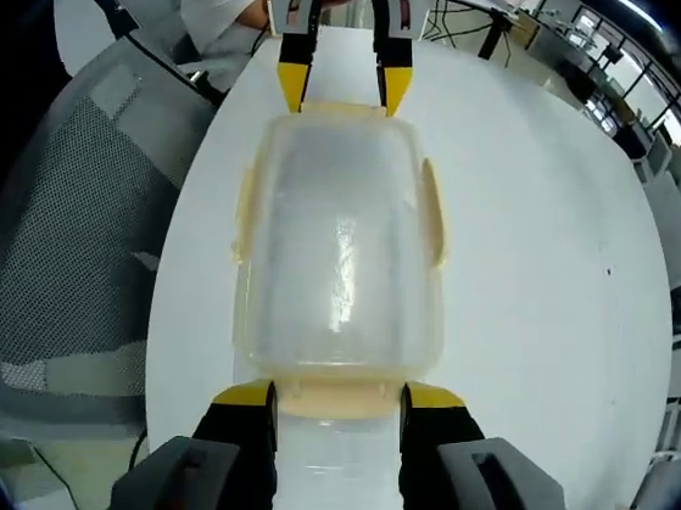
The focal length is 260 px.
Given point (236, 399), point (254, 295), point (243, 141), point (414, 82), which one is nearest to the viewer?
point (236, 399)

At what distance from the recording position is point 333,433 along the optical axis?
0.168 metres

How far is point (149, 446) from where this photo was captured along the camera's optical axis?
5.69 inches

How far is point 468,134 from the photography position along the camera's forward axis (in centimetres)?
28.5

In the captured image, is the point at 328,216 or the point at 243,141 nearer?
the point at 328,216

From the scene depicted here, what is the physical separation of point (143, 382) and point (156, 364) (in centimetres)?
6.8

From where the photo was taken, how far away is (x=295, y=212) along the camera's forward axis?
0.646 feet

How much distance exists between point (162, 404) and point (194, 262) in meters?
0.138

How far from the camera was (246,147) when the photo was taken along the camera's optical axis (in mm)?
253

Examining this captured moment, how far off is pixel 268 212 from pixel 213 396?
0.160 m

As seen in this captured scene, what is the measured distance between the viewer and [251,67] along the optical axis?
0.318m

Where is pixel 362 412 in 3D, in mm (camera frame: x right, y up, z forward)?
(11, -75, 107)

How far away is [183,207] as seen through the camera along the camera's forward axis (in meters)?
0.226

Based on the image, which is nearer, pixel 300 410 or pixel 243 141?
pixel 300 410

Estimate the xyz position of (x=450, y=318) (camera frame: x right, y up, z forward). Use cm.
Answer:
(9.5, -5.3, 20.4)

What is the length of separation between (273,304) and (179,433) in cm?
15.7

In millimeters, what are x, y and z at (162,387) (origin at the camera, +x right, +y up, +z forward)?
(-159, -116, 168)

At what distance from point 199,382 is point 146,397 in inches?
2.66

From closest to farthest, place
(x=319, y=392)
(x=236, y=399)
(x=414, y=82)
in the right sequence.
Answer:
1. (x=236, y=399)
2. (x=319, y=392)
3. (x=414, y=82)

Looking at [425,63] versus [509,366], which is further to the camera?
[425,63]

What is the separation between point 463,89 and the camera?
0.329 meters

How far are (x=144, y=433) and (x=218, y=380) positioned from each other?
0.414 ft

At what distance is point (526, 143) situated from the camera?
30.0 cm
